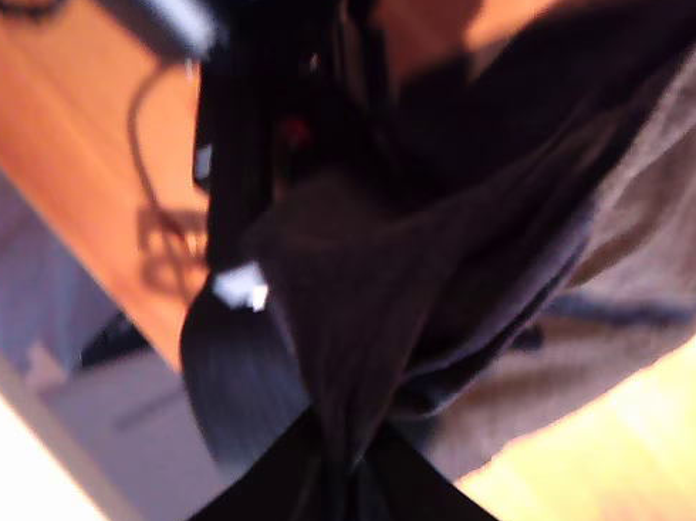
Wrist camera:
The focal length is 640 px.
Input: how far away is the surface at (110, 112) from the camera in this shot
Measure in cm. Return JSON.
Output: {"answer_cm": 28.3}
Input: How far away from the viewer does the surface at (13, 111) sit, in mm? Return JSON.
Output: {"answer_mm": 293}
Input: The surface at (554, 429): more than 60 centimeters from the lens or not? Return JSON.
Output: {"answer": false}
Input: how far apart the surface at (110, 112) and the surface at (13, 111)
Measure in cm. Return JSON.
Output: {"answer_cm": 4.9}
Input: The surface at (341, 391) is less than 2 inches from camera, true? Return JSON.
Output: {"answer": false}
